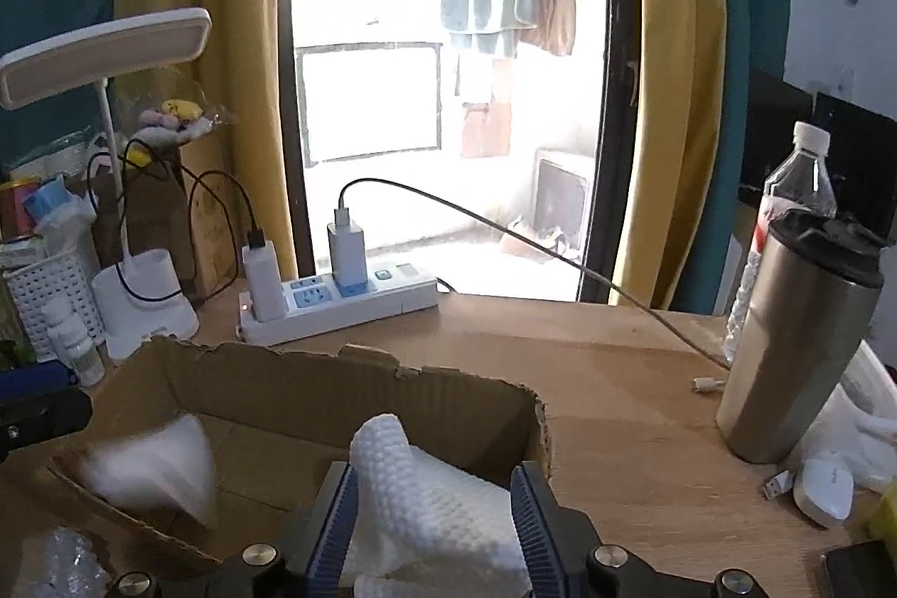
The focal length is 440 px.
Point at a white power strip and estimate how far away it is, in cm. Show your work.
Location: (398, 288)
Opposite edges: (238, 323), (432, 277)
Span in the image = √((432 - 238)² + (323 - 277)²) = 199 px
Physical span ≈ 18.5 cm
Distance = focal length × physical span / span in the image = 440 × 18.5 / 199 = 40.9 cm
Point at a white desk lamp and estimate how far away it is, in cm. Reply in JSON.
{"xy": [173, 313], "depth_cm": 39.5}
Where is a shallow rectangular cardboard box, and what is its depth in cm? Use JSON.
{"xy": [280, 417], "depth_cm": 27.1}
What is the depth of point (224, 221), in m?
0.467
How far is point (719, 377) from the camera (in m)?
0.320
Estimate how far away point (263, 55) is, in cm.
40.0
